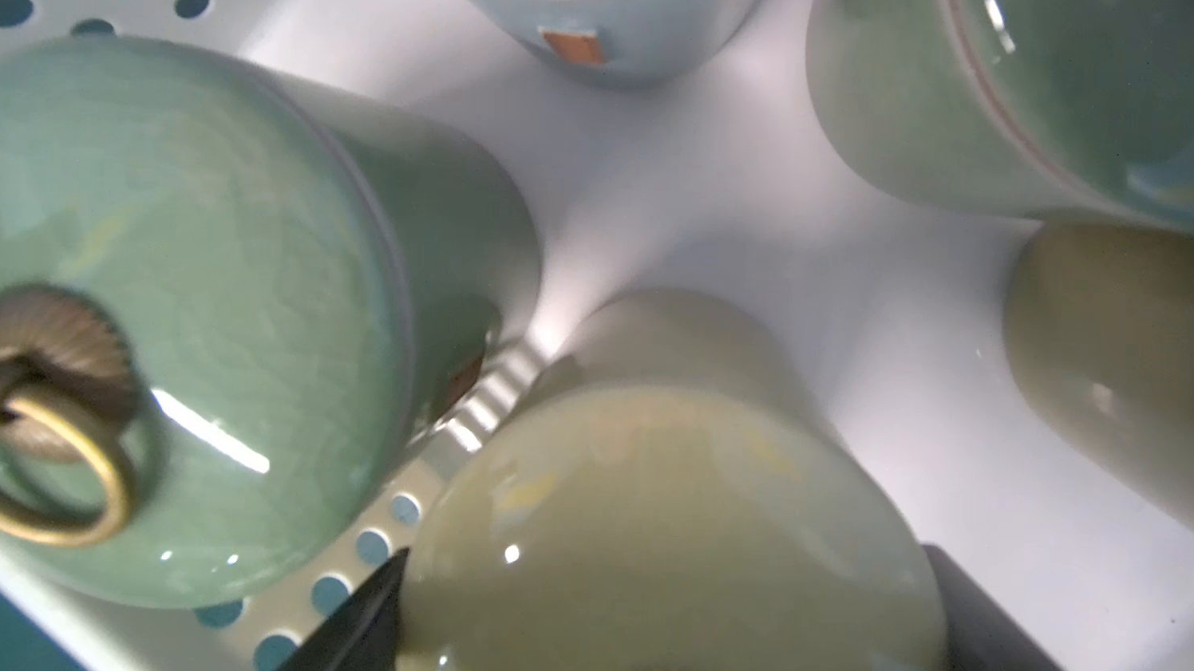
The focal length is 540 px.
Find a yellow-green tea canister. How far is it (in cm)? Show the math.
Position in the image: (662, 562)
Edge pixels: (414, 539), (916, 539)
Apparent size = 916 - 414 = 502 px
Real size ~ 6.8 cm
Depth = focal length * real size / apparent size = 540 * 6.8 / 502 = 7.3 cm
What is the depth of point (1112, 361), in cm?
11.4
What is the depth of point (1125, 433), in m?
0.116
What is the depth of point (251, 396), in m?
0.068
